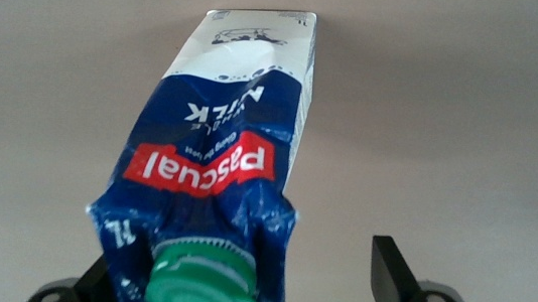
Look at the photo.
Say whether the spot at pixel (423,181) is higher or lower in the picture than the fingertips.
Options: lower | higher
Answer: higher
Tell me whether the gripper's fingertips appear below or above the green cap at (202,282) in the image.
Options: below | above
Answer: above
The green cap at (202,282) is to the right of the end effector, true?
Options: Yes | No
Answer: No
